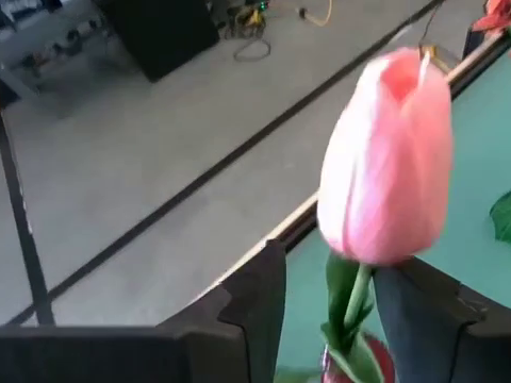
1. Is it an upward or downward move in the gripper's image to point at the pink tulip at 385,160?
up
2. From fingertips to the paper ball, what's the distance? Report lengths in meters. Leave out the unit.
no paper ball in this image
